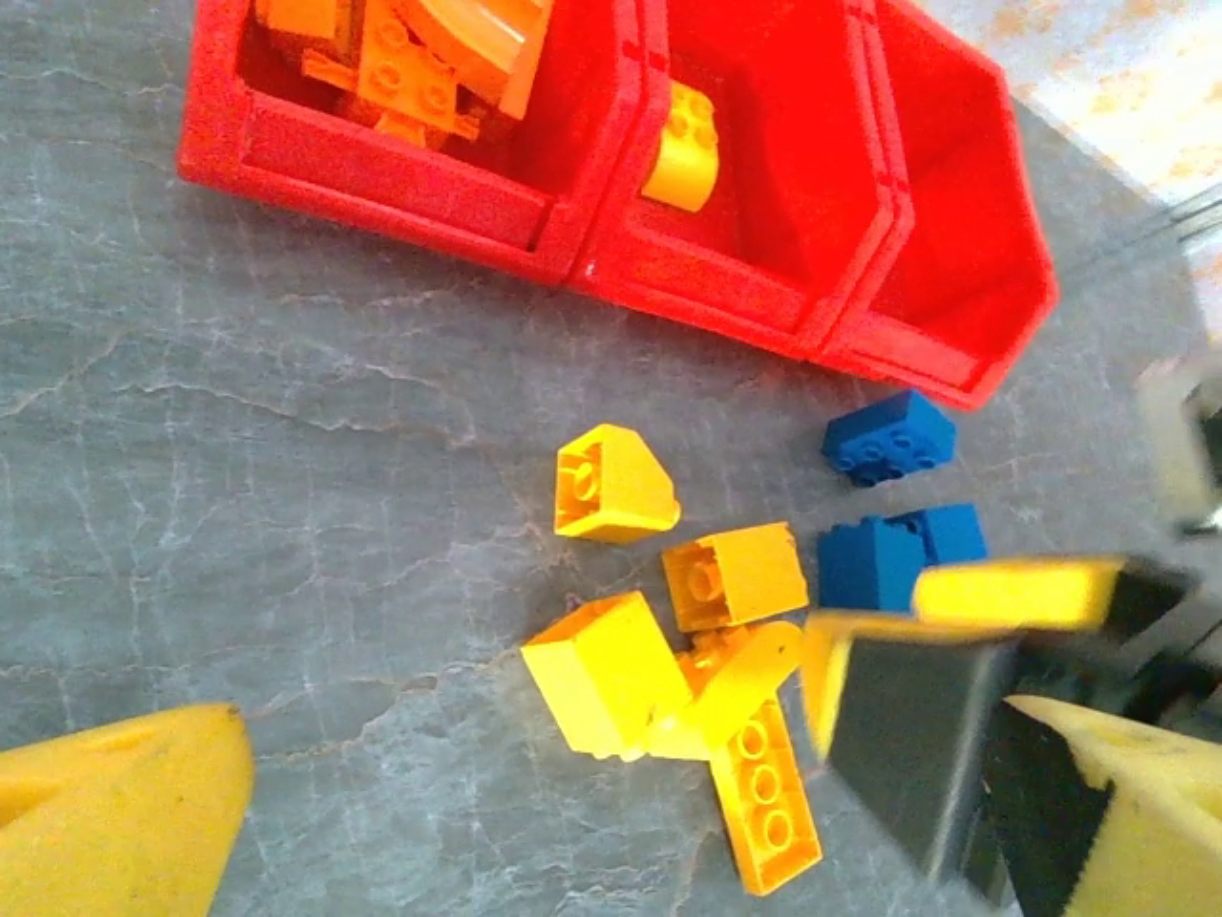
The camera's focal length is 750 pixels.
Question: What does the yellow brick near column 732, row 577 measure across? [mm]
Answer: 31 mm

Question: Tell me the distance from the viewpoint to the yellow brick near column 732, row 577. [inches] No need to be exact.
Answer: That's 10 in.

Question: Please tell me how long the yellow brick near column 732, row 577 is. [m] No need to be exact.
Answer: Somewhere around 0.05 m.

